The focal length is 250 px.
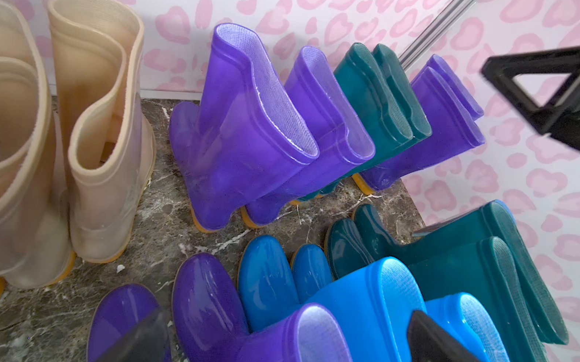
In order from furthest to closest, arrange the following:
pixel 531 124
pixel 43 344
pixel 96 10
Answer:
pixel 43 344 → pixel 531 124 → pixel 96 10

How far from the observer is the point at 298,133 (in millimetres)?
225

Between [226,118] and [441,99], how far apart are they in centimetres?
41.8

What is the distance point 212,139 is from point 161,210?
17.9 centimetres

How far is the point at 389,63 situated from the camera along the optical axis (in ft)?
1.283

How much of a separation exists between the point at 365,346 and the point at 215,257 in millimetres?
249

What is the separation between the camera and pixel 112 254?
30.9cm

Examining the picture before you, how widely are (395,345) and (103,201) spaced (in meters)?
0.227

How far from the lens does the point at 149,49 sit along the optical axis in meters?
0.437

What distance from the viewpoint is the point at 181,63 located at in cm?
48.8

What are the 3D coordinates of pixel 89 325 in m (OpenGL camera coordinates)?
(-0.251, -0.169, -0.300)

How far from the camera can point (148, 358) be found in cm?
8.1

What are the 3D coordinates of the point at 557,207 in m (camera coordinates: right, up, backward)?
(0.595, -0.055, -0.562)

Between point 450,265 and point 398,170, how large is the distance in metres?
0.292

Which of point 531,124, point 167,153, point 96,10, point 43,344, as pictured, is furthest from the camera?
point 167,153

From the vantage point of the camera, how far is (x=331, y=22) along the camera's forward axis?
1.807 feet

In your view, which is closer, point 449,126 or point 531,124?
point 531,124

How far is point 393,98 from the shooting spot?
354mm

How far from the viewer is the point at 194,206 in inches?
15.03

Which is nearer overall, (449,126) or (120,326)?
(120,326)

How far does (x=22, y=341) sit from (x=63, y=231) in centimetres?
12.4

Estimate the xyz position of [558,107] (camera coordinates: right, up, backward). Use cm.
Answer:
(21.0, 5.4, -19.9)

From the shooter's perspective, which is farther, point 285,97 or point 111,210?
point 285,97
